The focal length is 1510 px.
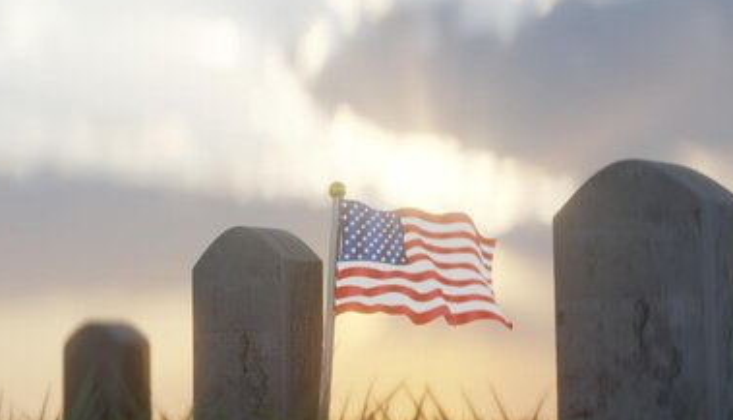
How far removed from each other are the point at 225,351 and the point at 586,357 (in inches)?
120

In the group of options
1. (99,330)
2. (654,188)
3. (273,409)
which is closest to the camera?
(654,188)

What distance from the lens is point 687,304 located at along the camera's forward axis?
7.44 metres

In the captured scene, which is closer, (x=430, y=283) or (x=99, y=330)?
(x=430, y=283)

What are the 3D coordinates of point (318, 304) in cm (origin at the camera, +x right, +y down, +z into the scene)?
(-32, 63, 997)

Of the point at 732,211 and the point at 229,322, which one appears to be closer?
the point at 732,211

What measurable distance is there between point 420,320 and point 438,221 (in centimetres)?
69

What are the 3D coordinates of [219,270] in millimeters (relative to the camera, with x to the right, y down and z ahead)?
(-992, 405, 10154)

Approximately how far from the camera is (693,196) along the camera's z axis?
7461 millimetres

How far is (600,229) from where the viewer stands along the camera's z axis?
25.5ft

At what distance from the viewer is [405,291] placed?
8831 millimetres

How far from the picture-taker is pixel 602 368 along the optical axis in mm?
7695

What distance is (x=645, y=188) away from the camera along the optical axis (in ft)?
25.0

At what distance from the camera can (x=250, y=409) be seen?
986cm

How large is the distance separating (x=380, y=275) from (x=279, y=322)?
42.9 inches

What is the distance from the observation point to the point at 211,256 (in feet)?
33.4

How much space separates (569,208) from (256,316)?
2.73m

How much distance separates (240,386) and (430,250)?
181 centimetres

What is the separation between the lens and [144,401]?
1206 centimetres

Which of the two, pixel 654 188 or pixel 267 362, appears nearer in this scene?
pixel 654 188

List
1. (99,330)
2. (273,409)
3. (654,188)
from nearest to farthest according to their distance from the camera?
(654,188) → (273,409) → (99,330)

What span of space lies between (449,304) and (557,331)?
90 centimetres

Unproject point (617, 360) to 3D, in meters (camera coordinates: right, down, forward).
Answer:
(1.27, 0.76, 7.63)
